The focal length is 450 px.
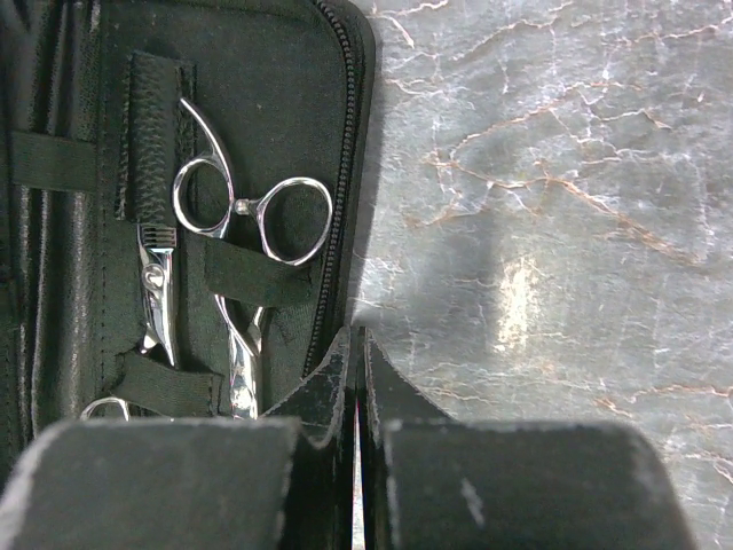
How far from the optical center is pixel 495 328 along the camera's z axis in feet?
0.474

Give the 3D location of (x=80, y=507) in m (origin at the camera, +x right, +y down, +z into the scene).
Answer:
(-0.019, 0.016, 0.030)

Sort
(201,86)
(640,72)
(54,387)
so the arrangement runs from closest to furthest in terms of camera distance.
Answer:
(640,72) → (201,86) → (54,387)

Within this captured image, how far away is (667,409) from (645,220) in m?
0.059

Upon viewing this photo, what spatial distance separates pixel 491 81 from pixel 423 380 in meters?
0.097

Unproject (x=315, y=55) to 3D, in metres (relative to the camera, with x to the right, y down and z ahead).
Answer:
(-0.015, -0.069, 0.140)

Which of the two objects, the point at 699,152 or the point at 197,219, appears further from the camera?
the point at 197,219

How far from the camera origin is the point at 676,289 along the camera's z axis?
0.434 feet

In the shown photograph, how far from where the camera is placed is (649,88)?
12.5 cm

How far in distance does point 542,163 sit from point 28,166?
171 millimetres

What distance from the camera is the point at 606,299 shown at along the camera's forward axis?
0.136 metres

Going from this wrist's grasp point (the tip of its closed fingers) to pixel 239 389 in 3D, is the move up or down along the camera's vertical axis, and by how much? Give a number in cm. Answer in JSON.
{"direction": "down", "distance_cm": 1.9}

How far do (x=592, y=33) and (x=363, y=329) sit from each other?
0.359 ft

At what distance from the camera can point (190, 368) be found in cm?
16.2

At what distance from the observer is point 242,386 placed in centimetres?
15.7

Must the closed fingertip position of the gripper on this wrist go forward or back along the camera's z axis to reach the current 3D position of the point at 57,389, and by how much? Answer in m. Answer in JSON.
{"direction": "forward", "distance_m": 0.023}

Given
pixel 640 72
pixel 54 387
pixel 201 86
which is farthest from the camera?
pixel 54 387

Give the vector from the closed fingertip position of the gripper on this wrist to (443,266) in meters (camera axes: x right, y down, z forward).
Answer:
(0.027, -0.024, -0.004)

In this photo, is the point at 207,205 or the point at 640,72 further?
the point at 207,205

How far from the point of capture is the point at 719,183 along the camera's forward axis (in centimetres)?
12.6

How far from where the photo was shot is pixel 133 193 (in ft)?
0.502

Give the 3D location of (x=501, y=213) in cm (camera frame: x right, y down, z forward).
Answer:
(4.2, -1.9, 13.9)

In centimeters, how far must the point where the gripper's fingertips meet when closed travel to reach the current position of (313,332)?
1.5

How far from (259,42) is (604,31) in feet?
0.339

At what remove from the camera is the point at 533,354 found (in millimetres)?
143

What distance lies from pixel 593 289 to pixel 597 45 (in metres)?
0.071

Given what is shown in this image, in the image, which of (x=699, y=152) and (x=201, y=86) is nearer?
(x=699, y=152)
